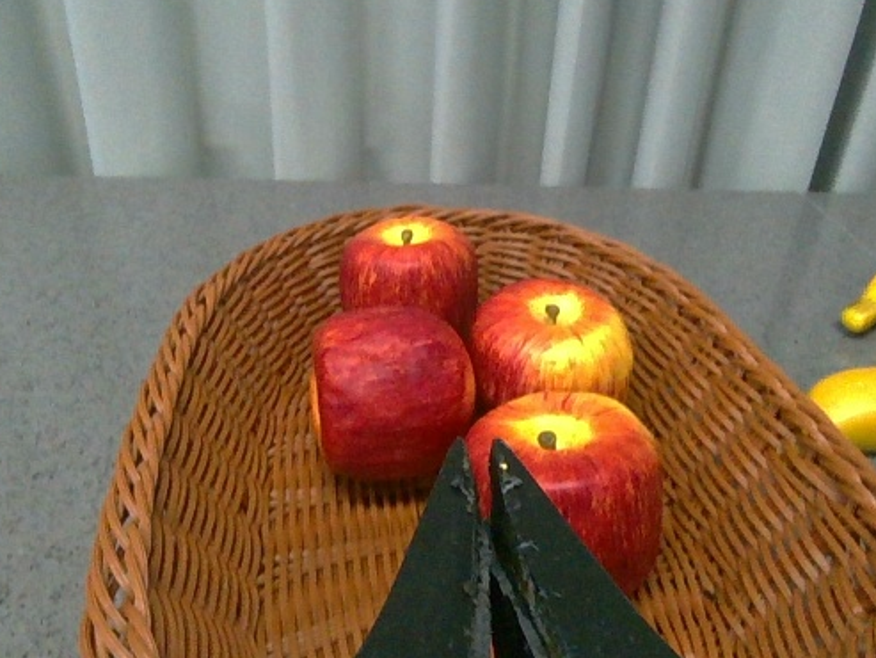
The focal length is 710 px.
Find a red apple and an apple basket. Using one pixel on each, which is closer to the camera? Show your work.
Red apple: pixel (544, 335), depth ~ 28.0 cm
Apple basket: pixel (244, 569), depth ~ 24.5 cm
Compare the depths: 24.5 < 28.0
Closer to the camera: apple basket
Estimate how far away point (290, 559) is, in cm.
26.1
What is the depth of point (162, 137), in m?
0.629
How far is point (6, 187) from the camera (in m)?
0.619
